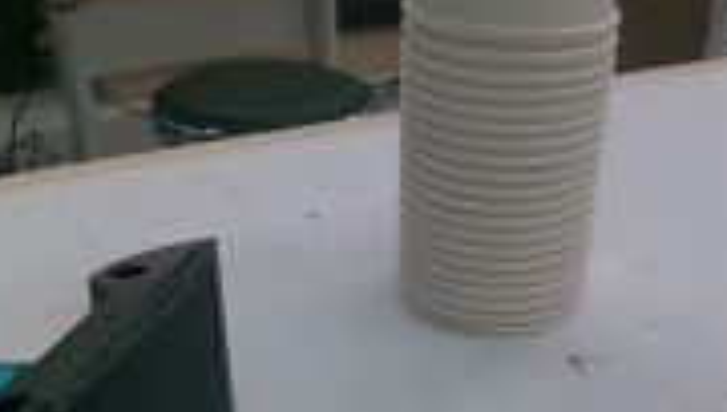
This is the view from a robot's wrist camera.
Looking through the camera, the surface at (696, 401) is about 268 mm away.
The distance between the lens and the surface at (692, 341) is 300 mm.
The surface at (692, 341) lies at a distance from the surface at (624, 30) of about 2559 mm.
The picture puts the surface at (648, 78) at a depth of 610 mm.
